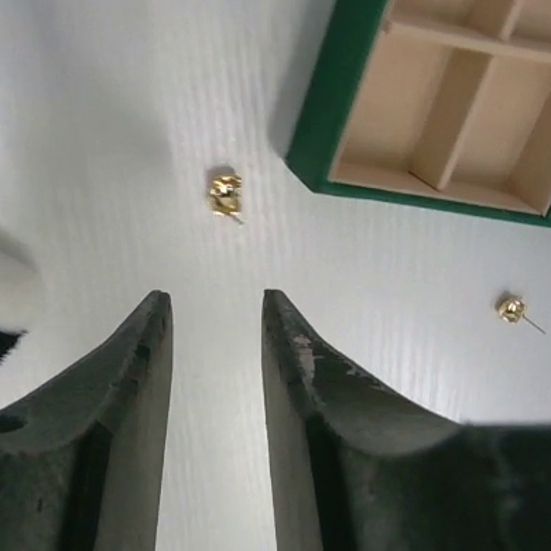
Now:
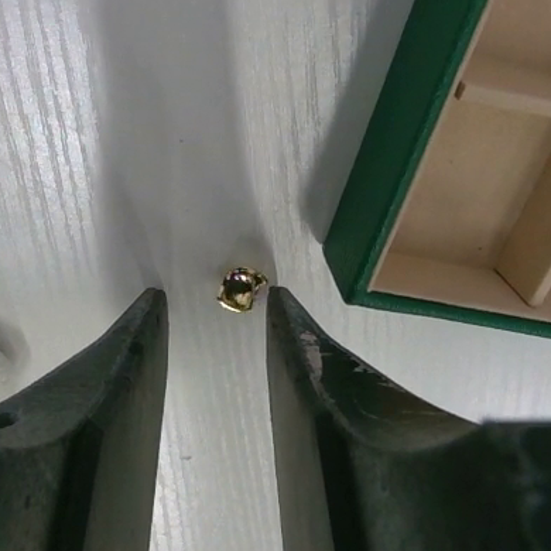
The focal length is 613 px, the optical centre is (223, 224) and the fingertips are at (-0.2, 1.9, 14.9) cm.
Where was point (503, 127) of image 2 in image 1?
[410, 58]
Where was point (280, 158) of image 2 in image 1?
[250, 93]
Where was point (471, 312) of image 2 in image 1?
[399, 196]
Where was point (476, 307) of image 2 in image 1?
[402, 191]
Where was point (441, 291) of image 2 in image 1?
[379, 181]
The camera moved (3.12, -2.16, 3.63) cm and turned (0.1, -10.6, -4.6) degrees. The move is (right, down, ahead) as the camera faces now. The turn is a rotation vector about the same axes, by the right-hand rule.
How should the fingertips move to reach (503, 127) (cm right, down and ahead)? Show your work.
Match in image 1: (410, 58)
Lens distortion: small
With the camera's turn undone = (410, 58) rotated by (-0.1, 10.6, 4.6) degrees = (557, 67)
Disparity in y = 67 - 127 = -60 px
Pixels from centre = 67 - 224 = -157 px
Depth = (focal length * move down - pixels from centre * move ahead) / disparity = (613 * (-2.16) - (-157) * 3.63) / (-60) = (-1324.08 - (-569.91)) / (-60) = -754.17 / (-60) = 12.6 cm
Right of the camera = (x - centre x) * depth / focal length = (503 - 223) * 12.6 / 613 = 5.8 cm
Down from the camera = (y - centre y) * depth / focal length = (127 - 224) * 12.6 / 613 = -2.0 cm
Offset = (right, down, depth) - fingertips = (5.8, -2.0, 12.6) - (-0.2, 1.9, 14.9) = (6.0, -3.9, -2.3) cm
Between the fingers? no
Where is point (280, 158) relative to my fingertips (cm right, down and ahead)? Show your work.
Match in image 1: (250, 93)
Lens distortion: small
With the camera's turn undone = (250, 93) rotated by (-0.1, 10.6, 4.6) degrees = (377, 98)
Disparity in x = 377 - 280 = 97 px
Pixels from centre = 377 - 223 = 154 px
Depth = (focal length * move right - pixels from centre * move ahead) / disparity = (613 * 3.12 - 154 * 3.63) / 97 = (1912.56 - 559.02) / 97 = 1353.54 / 97 = 14.0 cm
Right of the camera = (x - centre x) * depth / focal length = (280 - 223) * 14.0 / 613 = 1.3 cm
Down from the camera = (y - centre y) * depth / focal length = (158 - 224) * 14.0 / 613 = -1.5 cm
Offset = (right, down, depth) - fingertips = (1.3, -1.5, 14.0) - (-0.2, 1.9, 14.9) = (1.5, -3.4, -0.9) cm
Between the fingers? no
